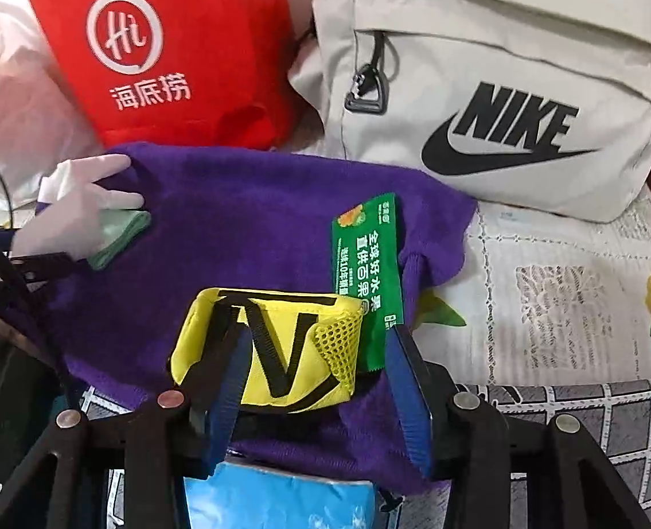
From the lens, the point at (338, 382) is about 0.171 meters away.
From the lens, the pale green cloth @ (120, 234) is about 0.271 meters away.
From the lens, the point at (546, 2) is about 0.165 meters away.
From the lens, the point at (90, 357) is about 0.213 meters away.
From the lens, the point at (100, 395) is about 0.202 meters away.
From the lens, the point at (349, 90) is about 0.244 meters away.
